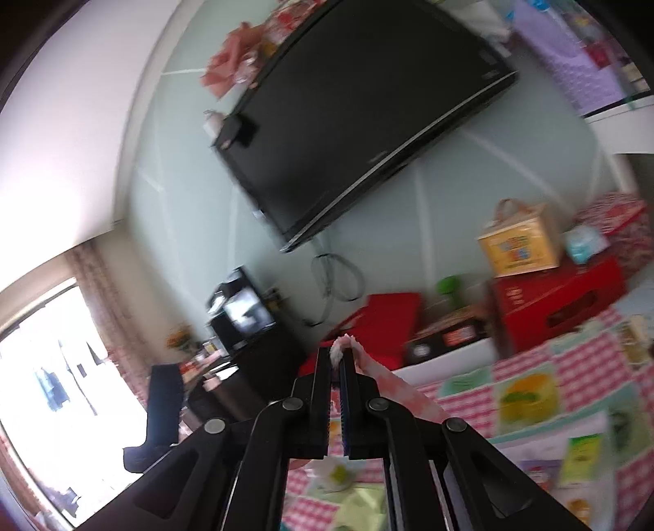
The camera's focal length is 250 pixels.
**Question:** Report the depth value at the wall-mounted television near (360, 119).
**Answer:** about 54.7cm

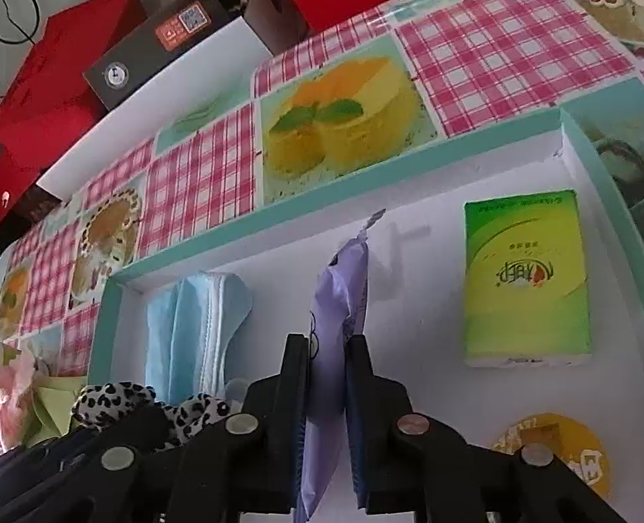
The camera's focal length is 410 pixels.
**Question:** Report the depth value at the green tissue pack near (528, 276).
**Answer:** about 12.6cm

